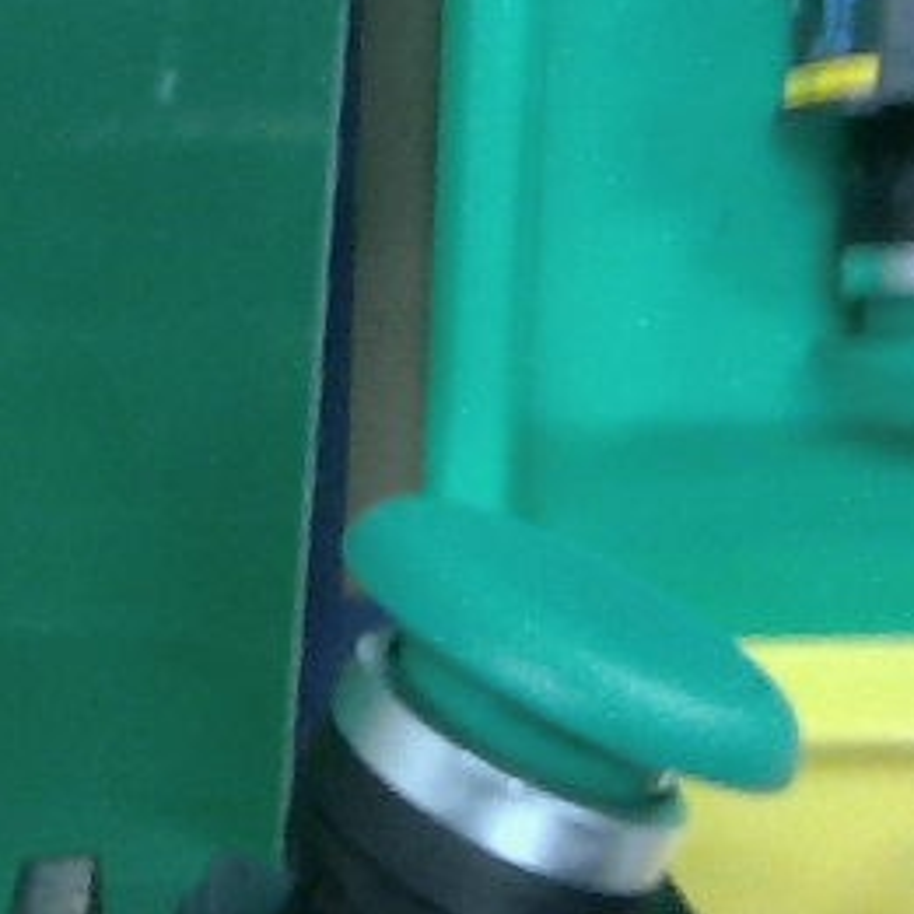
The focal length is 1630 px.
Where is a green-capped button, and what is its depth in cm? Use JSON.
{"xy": [555, 663], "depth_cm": 12.9}
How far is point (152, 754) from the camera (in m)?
0.178
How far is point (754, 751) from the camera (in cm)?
13.0
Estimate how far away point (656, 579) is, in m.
0.254
